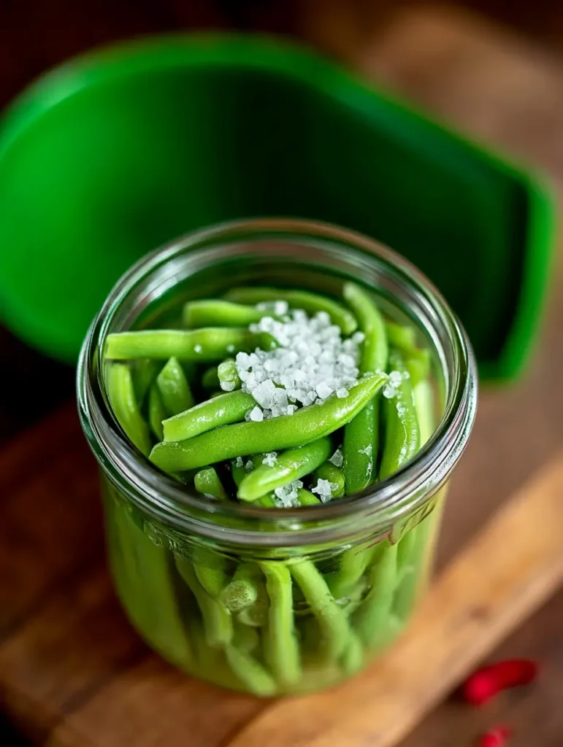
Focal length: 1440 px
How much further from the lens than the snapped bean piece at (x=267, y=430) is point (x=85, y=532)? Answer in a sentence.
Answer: Point (x=85, y=532) is 8.4cm farther back.
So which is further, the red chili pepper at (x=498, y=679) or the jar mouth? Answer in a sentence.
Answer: The red chili pepper is more distant.
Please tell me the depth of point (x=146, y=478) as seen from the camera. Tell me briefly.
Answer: Looks like 32.5cm.
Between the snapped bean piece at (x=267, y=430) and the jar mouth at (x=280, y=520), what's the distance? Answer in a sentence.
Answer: The distance is about 2.4cm.
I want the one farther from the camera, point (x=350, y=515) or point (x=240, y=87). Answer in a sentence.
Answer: Point (x=240, y=87) lies farther out.
